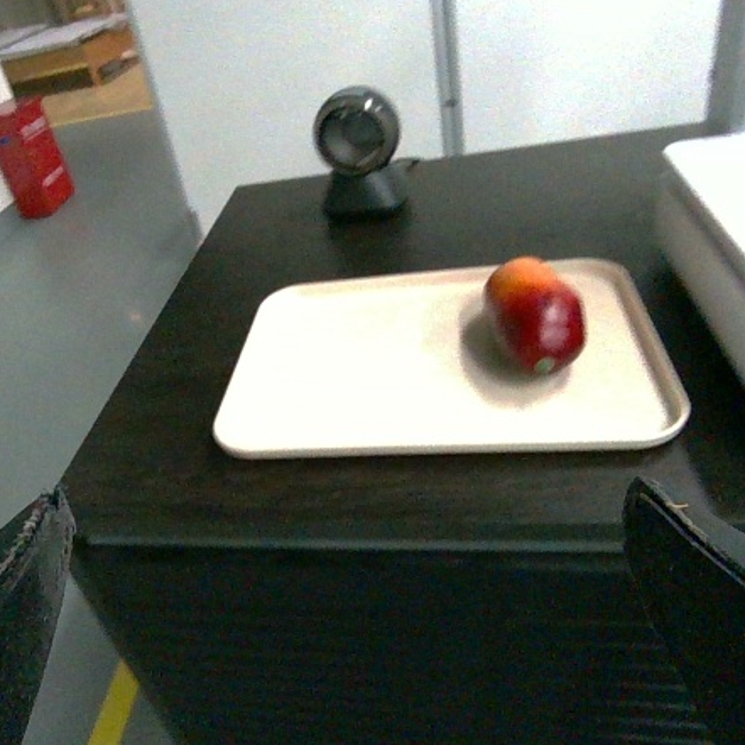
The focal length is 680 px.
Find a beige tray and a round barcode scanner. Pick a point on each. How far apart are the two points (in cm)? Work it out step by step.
Beige tray: at (370, 365), depth ≈ 52.6 cm
Round barcode scanner: at (355, 132), depth ≈ 71.4 cm
Difference in the image plane ≈ 24.3 cm
Depth difference = 71.4 − 52.6 = 18.8 cm
Straight-line distance = √(difference in the image plane² + depth difference²) = √(24.3² + 18.8²) = 30.7 cm
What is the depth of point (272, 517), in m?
0.426
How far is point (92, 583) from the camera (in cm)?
48.9
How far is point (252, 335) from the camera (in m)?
0.580
